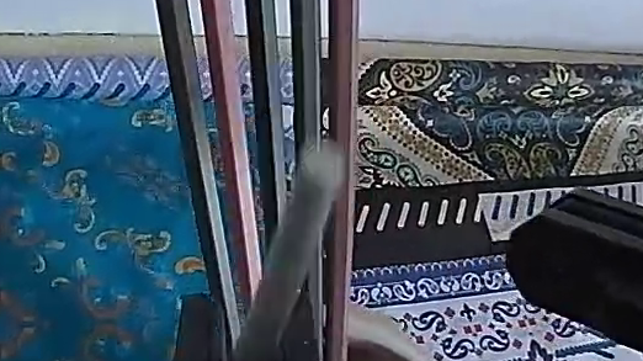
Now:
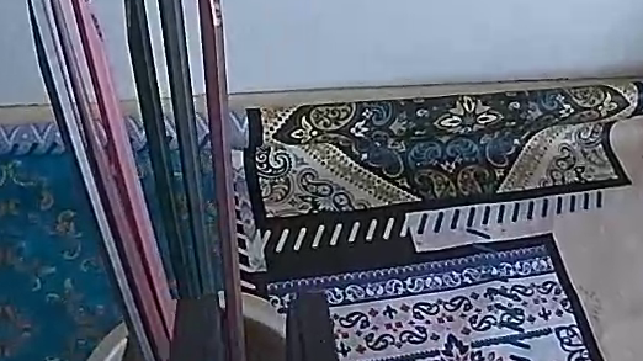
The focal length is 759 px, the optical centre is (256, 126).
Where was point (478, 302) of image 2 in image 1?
hidden
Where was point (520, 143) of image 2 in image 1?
[590, 121]
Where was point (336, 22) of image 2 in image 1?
out of view
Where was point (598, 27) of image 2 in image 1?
out of view
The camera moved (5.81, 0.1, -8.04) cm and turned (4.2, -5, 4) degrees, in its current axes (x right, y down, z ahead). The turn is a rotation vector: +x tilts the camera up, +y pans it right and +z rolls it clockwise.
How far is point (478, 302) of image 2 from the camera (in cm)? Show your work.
Same point in image 1: hidden, so can't triangulate
Depth ≈ 39.0 cm
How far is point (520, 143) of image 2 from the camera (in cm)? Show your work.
Same point in image 1: (590, 121)
Lens distortion: too large to triangulate
Depth ≈ 46.9 cm
